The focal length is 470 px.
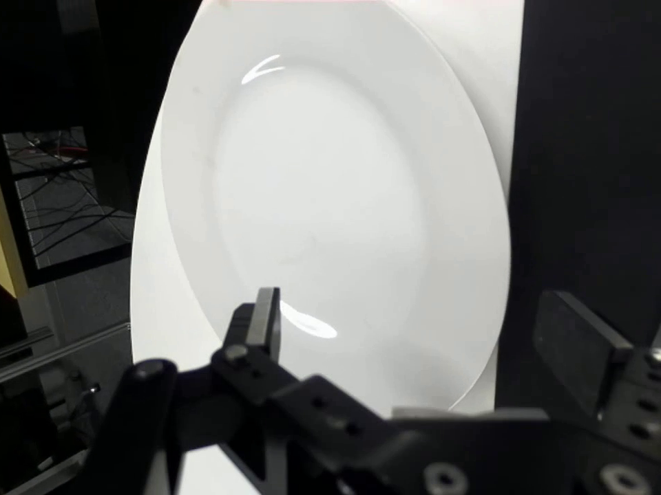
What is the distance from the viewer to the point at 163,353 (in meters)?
0.469

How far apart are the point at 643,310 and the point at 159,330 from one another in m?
0.408

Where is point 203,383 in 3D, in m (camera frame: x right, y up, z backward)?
(-0.031, -0.033, -0.112)

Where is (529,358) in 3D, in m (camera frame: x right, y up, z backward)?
(0.084, -0.047, -0.202)

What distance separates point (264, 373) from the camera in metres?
0.106

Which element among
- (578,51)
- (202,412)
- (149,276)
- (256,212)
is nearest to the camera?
(202,412)

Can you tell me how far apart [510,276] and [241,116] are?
0.174m

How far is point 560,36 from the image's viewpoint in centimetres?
16.1

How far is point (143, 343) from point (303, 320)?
28.5cm

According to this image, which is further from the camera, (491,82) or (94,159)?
(94,159)

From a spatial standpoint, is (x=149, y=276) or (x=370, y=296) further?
(x=149, y=276)

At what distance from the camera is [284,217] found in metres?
0.274

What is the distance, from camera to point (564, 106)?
0.166 m

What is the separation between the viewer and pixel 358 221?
0.237m

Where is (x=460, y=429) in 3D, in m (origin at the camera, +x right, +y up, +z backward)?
(0.024, -0.033, -0.087)

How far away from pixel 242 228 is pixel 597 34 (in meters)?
0.216

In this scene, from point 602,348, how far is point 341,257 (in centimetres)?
14.5

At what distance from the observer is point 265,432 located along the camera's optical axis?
3.77 inches

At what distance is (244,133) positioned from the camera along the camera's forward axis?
0.277 meters

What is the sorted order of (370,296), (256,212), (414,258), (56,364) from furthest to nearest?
(56,364) → (256,212) → (370,296) → (414,258)

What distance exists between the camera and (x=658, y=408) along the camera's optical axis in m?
0.094

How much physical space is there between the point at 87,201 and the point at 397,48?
2.471 metres

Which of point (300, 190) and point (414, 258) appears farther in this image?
point (300, 190)
